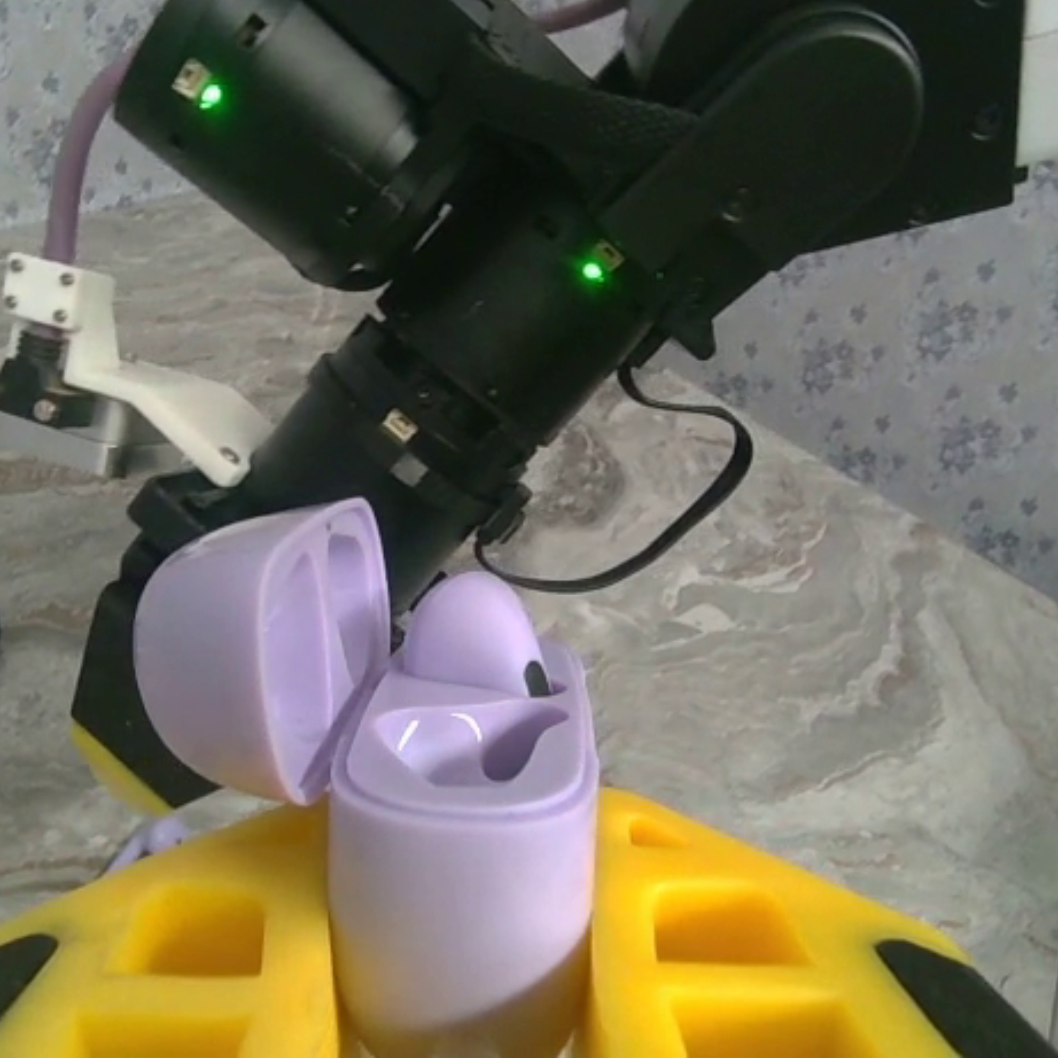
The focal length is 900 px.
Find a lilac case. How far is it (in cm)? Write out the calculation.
Pixel: (288, 703)
Opposite edges: (253, 522), (577, 1012)
Span in pixels = √((577 − 253)² + (1012 − 522)²) = 587 px
True span ≈ 4.8 cm
Depth = focal length × true span / span in pixels = 900 × 4.8 / 587 = 7.4 cm
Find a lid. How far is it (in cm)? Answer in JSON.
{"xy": [262, 623], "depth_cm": 7.1}
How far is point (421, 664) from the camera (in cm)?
8.7
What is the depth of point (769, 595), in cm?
51.5
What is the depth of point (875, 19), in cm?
15.2
